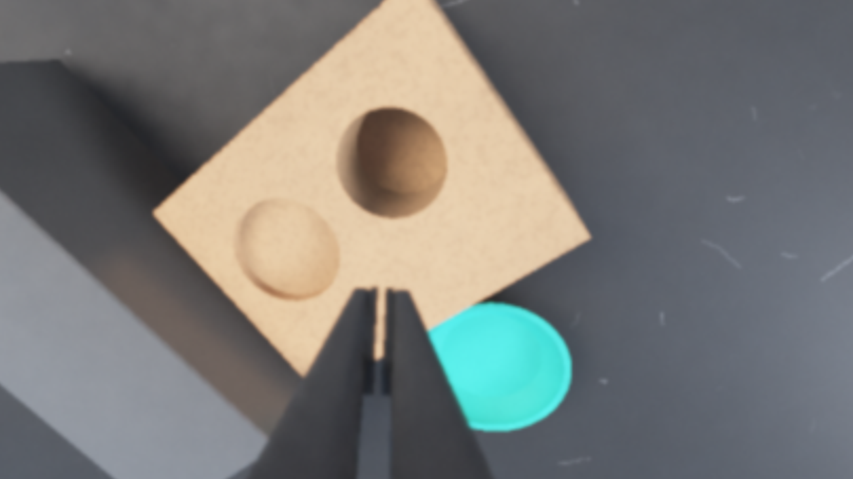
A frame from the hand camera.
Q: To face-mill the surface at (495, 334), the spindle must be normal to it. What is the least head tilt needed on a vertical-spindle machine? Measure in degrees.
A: 0 degrees
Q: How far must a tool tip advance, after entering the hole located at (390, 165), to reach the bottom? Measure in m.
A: 0.03 m
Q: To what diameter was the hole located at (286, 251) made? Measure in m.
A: 0.04 m
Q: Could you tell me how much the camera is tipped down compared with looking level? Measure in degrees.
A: 68 degrees
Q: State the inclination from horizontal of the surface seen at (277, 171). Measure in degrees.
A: 0 degrees
